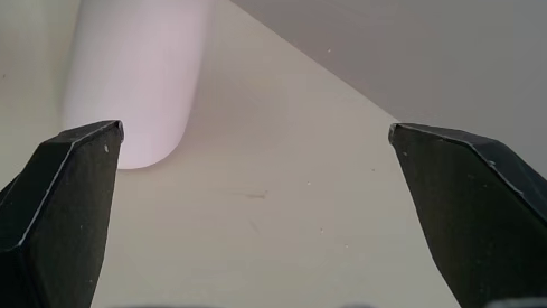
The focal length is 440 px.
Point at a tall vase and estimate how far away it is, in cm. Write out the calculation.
Pixel: (143, 47)
Opposite edges: (75, 28), (202, 55)
Apparent size = sqrt((202 - 75)**2 + (55 - 28)**2) = 130 px
True size ~ 6.7 cm
Depth = focal length * true size / apparent size = 440 * 6.7 / 130 = 22.7 cm
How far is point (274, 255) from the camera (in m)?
0.28
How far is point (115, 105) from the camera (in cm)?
24.4
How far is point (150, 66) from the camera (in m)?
0.22
